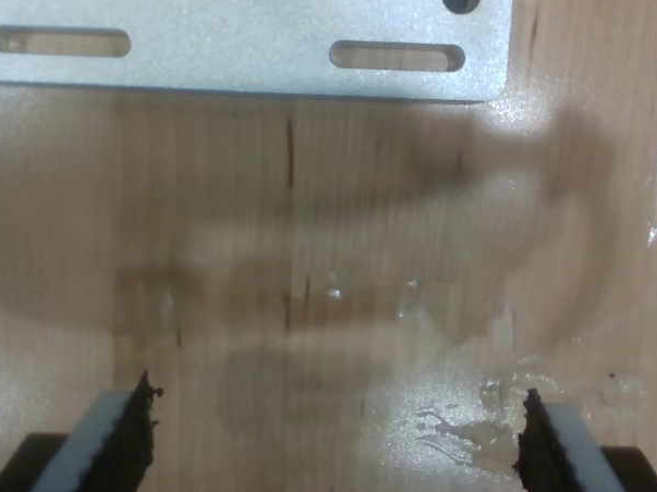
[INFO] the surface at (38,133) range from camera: 15.4 centimeters
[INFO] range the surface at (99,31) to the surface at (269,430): 10.3 centimeters
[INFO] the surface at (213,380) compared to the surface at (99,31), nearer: the surface at (99,31)
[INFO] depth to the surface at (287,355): 16.7 centimeters
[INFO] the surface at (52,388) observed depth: 16.7 centimeters
